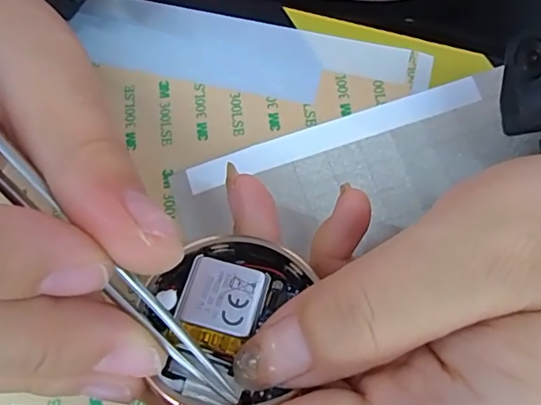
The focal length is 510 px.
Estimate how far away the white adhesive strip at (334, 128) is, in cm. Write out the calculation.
Edges: (189, 182), (477, 87)
True size: about 10.7 cm
Size in the image = sqrt((477 - 189)^2 + (182 - 87)^2) = 303 px
Depth = focal length * true size / size in the image = 510 * 10.7 / 303 = 18.0 cm
